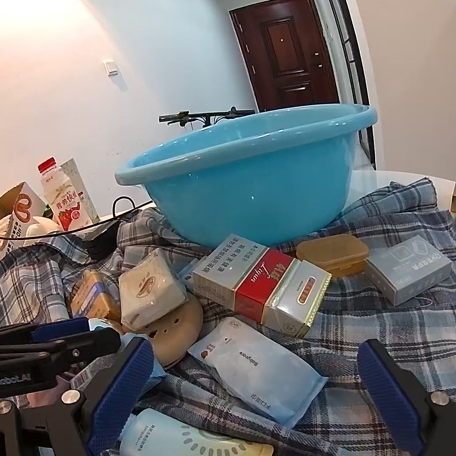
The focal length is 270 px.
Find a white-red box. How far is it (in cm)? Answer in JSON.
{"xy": [280, 290], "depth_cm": 18.2}
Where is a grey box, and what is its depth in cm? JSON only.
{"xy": [412, 266], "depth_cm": 18.6}
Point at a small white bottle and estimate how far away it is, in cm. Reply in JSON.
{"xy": [61, 195], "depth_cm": 41.9}
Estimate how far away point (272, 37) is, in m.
2.798
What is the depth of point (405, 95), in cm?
101.6
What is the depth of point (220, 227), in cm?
23.8
